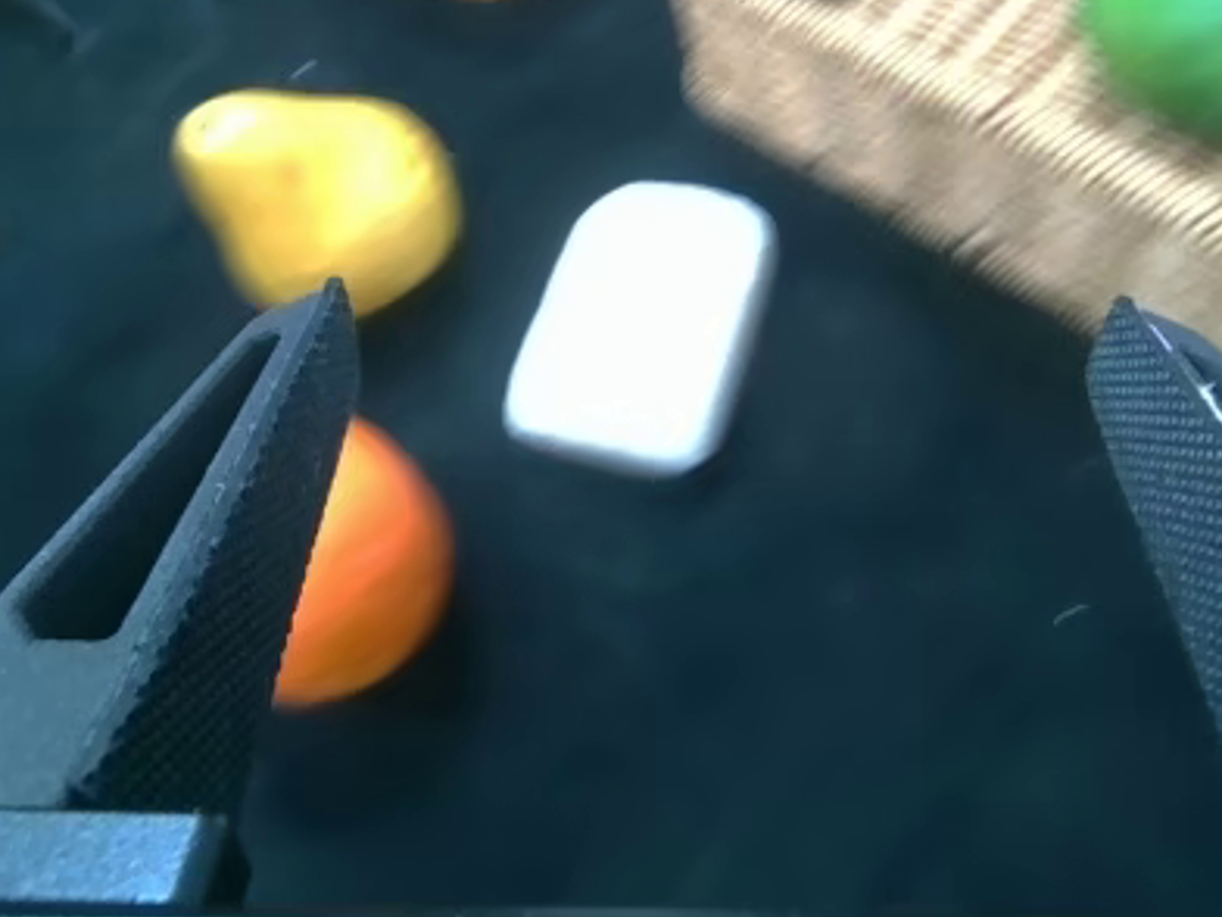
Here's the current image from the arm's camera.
[INFO] the white soap bar @ 637,344 breadth: 64 millimeters
[INFO] direct distance the white soap bar @ 637,344–the yellow pear @ 319,173: 110 millimeters
[INFO] the white soap bar @ 637,344 maximum length: 92 millimeters
